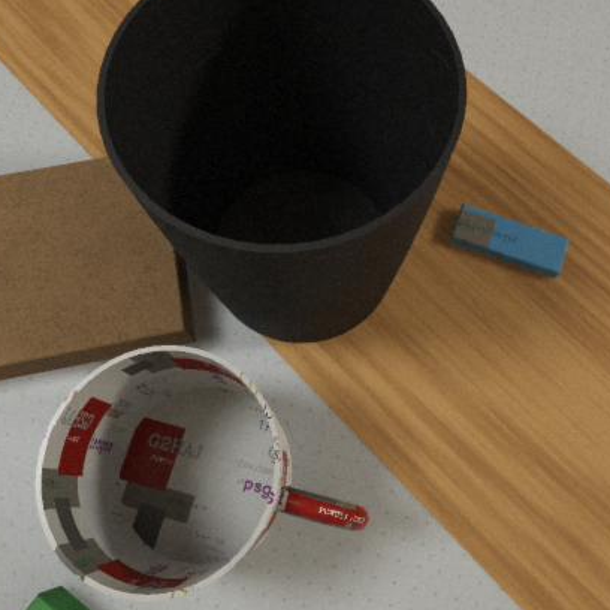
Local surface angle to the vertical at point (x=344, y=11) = 2 degrees
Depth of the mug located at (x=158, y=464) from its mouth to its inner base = 3.3 inches
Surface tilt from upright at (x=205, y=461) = 90 degrees
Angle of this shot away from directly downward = 17 degrees
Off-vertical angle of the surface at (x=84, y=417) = 0 degrees
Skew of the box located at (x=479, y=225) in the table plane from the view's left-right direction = 22 degrees
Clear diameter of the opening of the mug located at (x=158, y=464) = 3.4 inches
